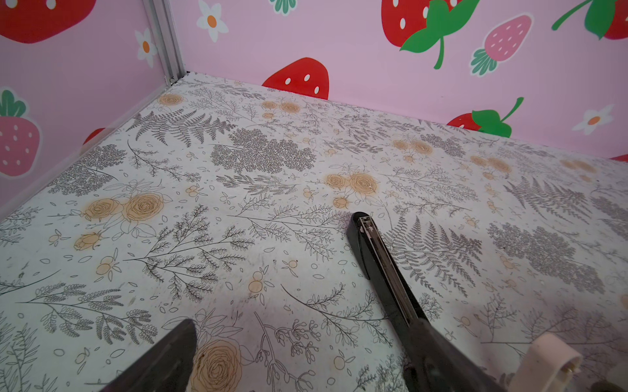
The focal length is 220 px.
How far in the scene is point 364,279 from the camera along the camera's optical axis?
22.9cm

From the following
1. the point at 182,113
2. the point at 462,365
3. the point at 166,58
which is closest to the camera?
the point at 462,365

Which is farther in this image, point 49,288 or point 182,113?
point 182,113

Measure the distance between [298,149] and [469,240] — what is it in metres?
0.267

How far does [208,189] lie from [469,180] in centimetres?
40.5

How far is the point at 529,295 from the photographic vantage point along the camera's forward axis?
0.244 metres

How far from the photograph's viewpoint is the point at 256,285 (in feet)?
0.692

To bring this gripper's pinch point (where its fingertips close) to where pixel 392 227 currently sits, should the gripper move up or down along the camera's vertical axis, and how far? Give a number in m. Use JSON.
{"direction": "up", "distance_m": 0.024}

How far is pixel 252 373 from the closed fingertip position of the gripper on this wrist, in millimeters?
109

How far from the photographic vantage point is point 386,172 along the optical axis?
348 mm

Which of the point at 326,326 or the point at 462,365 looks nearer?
the point at 462,365

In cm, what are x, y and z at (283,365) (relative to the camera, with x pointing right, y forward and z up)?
(-1.7, 17.4, -11.9)

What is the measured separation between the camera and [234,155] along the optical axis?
326 mm

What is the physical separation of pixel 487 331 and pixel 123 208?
396 mm

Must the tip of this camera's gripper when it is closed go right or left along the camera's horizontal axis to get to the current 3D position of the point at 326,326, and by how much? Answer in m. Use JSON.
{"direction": "right", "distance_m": 0.020}

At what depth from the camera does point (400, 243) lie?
0.264 metres

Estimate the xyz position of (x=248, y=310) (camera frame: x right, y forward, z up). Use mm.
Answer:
(-51, 196, -88)

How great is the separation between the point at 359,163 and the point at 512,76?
38.9 cm

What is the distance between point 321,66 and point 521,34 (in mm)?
367

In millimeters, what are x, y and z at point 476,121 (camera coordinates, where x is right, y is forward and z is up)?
(398, 509, 183)

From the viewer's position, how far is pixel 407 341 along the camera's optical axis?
0.588 feet

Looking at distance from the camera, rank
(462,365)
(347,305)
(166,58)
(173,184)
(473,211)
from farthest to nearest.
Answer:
(166,58), (473,211), (173,184), (347,305), (462,365)

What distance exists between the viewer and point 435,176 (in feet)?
1.181

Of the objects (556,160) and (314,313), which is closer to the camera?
(314,313)

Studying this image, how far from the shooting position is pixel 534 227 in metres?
0.314

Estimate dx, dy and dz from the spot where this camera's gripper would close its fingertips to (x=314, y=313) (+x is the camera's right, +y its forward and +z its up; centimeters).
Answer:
(1.0, 10.8, -4.2)

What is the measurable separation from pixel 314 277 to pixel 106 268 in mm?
195
